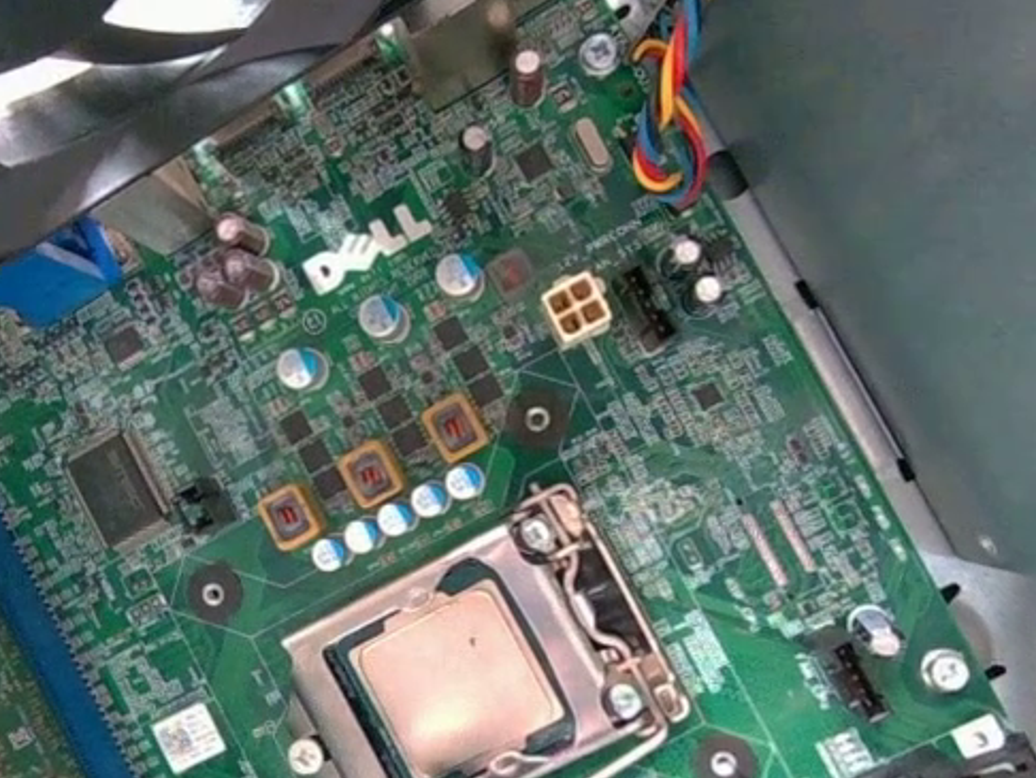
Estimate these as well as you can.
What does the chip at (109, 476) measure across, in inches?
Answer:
0.6 inches.
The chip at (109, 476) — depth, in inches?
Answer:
6.9 inches.
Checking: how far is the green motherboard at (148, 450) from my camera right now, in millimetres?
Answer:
177 millimetres.
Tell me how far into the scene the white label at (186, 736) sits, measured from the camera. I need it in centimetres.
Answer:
17.7 centimetres.
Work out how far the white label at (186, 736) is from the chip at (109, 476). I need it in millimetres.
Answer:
57 millimetres.
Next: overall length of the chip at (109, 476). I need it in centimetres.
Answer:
2.2 centimetres.
